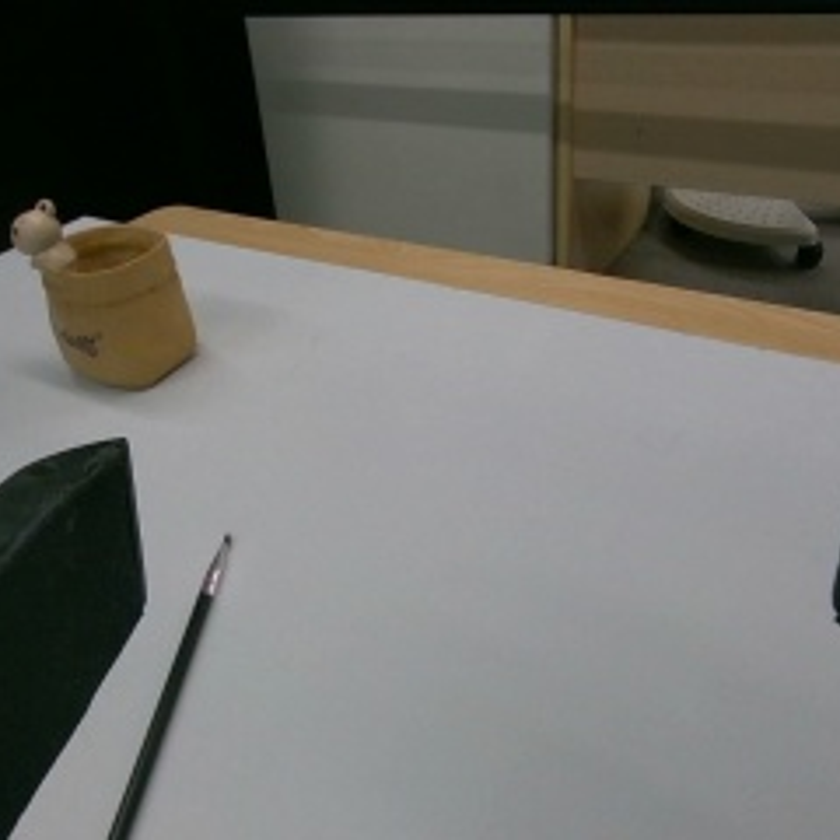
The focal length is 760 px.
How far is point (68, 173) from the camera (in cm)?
132.2
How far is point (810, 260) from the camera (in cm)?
182.2
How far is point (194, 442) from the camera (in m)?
0.40
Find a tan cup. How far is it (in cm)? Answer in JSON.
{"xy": [117, 306], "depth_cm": 42.0}
